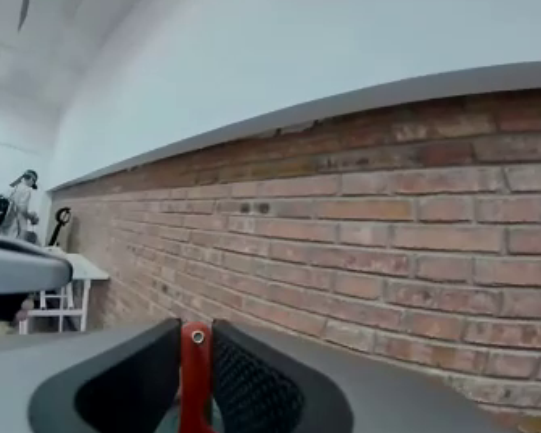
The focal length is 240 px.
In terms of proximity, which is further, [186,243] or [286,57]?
[186,243]

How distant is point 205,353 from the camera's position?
0.102 metres

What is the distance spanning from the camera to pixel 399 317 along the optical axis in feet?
1.647

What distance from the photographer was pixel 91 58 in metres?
2.121

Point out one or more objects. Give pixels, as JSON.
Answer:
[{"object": "utility knife", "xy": [194, 414]}]

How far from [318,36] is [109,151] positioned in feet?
4.183

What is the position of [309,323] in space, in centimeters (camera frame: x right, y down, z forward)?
(10.4, 26.5, 60.3)

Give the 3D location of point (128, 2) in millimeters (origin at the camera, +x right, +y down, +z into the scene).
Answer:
(-1170, -2009, 1496)

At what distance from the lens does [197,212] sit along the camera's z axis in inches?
34.42

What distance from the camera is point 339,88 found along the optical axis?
0.483m

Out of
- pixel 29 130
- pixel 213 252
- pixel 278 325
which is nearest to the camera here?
pixel 278 325

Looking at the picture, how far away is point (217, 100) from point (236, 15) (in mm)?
341

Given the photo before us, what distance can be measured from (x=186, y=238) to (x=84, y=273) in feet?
2.671

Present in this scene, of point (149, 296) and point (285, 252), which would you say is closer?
point (285, 252)

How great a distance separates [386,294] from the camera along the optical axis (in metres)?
0.524

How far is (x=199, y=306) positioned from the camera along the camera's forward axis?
31.73 inches

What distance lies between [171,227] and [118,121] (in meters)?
0.796

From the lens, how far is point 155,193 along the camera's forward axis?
1.056 m
